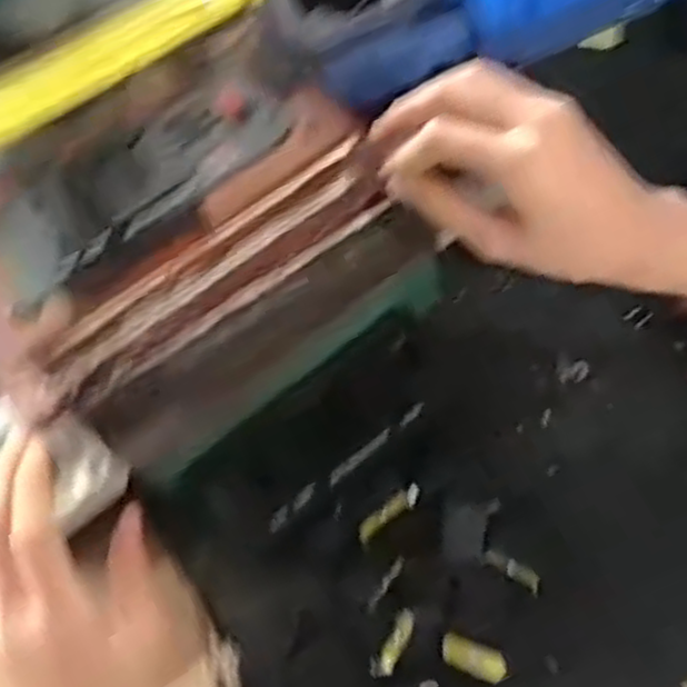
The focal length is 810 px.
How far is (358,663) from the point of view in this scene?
381 millimetres

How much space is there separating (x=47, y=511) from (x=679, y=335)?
0.335 m

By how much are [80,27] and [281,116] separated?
112 millimetres

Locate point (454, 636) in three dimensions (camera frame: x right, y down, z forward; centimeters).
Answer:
(5.2, 13.7, 37.1)

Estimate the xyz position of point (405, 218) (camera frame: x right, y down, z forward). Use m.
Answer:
(0.031, -0.062, 0.401)

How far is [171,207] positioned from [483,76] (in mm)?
149

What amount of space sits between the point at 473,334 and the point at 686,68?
0.773 ft

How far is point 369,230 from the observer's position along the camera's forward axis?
40.3 centimetres

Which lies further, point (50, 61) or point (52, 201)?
point (52, 201)

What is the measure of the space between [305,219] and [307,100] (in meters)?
0.055

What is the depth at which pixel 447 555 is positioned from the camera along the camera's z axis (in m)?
0.392

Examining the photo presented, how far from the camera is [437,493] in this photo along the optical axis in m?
0.404

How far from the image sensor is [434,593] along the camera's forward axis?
38.3 cm

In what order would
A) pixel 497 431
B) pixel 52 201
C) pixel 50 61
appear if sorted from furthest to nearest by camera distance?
pixel 497 431, pixel 52 201, pixel 50 61

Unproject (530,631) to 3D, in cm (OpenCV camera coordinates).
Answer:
(9.1, 14.1, 38.7)

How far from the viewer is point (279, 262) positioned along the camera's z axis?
39.7 cm

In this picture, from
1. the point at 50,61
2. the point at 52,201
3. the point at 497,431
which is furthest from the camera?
the point at 497,431

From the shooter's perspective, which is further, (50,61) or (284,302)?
(284,302)

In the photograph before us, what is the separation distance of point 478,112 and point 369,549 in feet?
0.682

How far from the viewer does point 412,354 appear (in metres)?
0.439

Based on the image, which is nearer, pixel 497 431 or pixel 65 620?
pixel 65 620

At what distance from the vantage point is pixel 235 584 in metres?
0.400

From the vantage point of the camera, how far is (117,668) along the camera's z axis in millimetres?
326
